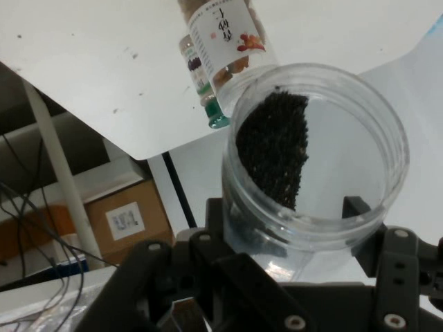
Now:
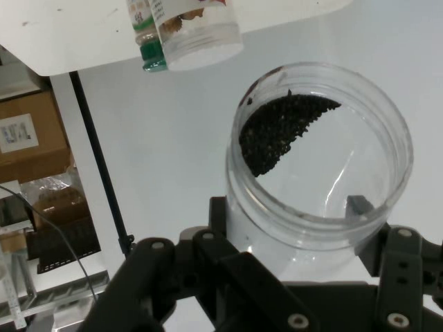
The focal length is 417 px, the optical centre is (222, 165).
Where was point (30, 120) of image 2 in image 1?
[137, 207]
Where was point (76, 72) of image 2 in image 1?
[168, 155]
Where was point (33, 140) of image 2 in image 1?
[140, 225]
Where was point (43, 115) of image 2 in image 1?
[147, 202]
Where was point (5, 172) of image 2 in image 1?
[118, 258]
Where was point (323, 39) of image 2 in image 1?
[402, 87]
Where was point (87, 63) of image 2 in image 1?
[175, 144]
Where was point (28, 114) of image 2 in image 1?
[135, 202]
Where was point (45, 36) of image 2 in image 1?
[134, 120]
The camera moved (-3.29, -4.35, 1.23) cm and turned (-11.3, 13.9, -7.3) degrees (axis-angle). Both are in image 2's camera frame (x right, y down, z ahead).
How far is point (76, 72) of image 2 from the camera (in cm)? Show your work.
In image 1: (168, 155)
Lens distortion: small
Without the rotation = (168, 155) rotated by (11.3, -13.9, 7.3) degrees = (64, 53)
Parallax in y = 53 − 72 = -19 px
Pixels from centre = 53 − 165 = -112 px
Depth = (focal length × move down − pixels from centre × move ahead) / parallax = (417 × (-4.35) − (-112) × 1.23) / (-19) = (-1813.95 − (-137.76)) / (-19) = -1676.19 / (-19) = 88.2 cm
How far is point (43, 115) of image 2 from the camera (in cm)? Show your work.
In image 1: (147, 202)
Lens distortion: small
Without the rotation = (147, 202) rotated by (11.3, -13.9, 7.3) degrees = (36, 101)
Parallax in y = 101 − 115 = -14 px
Pixels from centre = 101 − 165 = -64 px
Depth = (focal length × move down − pixels from centre × move ahead) / parallax = (417 × (-4.35) − (-64) × 1.23) / (-14) = (-1813.95 − (-78.72)) / (-14) = -1735.23 / (-14) = 123.9 cm
